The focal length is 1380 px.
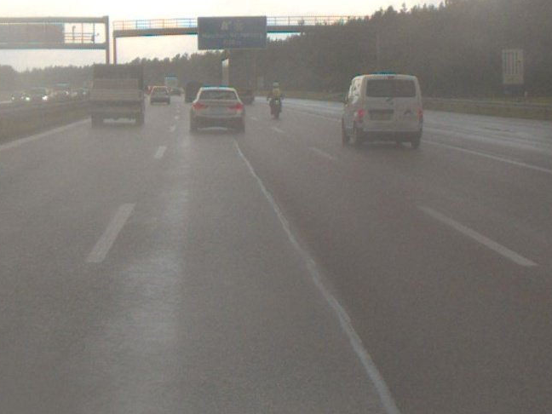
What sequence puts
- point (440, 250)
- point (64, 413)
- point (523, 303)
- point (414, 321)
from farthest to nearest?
point (440, 250), point (523, 303), point (414, 321), point (64, 413)

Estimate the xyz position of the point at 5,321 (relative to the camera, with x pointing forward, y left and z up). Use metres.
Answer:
(9.09, 1.78, -0.72)

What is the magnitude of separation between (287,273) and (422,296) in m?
1.47

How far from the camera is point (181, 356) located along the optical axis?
8.10 meters

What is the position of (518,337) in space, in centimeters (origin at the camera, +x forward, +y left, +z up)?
(872, -151, -77)

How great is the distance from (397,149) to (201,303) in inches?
964

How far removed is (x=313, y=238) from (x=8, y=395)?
24.2ft

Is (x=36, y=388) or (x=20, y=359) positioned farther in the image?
(x=20, y=359)

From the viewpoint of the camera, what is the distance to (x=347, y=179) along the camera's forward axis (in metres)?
34.0

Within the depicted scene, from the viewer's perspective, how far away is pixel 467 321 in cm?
949

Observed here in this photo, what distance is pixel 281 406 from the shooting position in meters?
6.76

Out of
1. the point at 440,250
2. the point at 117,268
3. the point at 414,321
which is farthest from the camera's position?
the point at 440,250

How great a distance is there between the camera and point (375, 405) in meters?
6.83

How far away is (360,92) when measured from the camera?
35022 mm

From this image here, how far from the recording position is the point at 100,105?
170 feet

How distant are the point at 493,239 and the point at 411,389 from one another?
24.4 feet

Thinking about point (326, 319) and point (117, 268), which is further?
point (117, 268)

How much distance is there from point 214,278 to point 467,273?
6.77 feet

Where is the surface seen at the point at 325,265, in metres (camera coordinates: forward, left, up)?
(11.83, -0.42, -0.47)

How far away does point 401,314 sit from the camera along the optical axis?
9624 millimetres

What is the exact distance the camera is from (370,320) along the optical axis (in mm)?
9388

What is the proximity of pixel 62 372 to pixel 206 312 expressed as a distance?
215 cm

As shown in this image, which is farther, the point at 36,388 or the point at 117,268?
the point at 117,268
